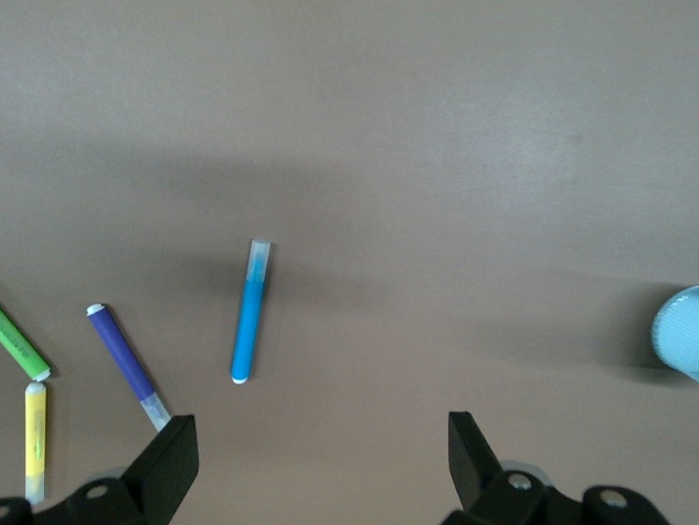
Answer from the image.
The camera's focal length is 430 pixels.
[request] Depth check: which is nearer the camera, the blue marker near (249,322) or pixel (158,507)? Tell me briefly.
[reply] Going with pixel (158,507).
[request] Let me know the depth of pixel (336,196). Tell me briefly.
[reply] About 14.0in.
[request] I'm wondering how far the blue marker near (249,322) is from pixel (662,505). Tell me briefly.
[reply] Just about 16.9in.
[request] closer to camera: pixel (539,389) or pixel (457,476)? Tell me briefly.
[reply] That would be pixel (457,476).
